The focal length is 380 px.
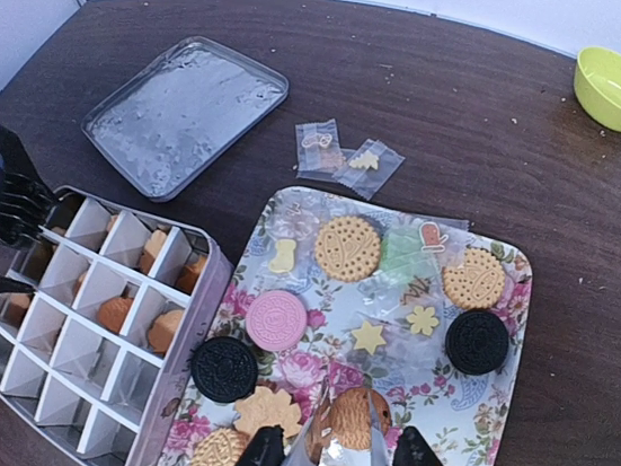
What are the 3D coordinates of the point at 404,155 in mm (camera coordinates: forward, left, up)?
(328, -83, 69)

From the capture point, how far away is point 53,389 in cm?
21.9

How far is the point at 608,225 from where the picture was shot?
0.276m

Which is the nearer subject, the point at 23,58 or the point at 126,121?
the point at 126,121

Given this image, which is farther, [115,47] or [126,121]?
[115,47]

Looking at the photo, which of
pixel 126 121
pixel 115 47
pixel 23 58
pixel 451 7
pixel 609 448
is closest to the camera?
pixel 609 448

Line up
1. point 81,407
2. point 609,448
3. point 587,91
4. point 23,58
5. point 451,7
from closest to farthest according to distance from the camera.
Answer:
point 609,448
point 81,407
point 587,91
point 451,7
point 23,58

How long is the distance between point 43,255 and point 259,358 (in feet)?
0.720

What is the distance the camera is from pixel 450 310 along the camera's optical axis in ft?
0.843

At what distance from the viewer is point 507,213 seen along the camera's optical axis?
0.292m

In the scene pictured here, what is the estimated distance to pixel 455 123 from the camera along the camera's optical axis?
0.340 meters

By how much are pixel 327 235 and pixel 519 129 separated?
8.92 inches

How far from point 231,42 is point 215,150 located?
18.2cm

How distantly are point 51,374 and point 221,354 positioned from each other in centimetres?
12.9

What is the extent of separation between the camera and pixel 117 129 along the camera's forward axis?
38.3 centimetres

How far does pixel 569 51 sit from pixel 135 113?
55.8 centimetres

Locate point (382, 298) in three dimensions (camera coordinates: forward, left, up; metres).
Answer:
(0.265, -0.051, -0.046)

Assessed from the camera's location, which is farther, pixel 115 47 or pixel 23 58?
pixel 23 58

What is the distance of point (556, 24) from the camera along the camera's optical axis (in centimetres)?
37.5

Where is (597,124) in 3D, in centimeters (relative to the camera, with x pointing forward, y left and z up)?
(32.7, -31.5, 12.2)

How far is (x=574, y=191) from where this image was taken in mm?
295

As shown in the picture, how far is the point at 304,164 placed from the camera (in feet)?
1.082
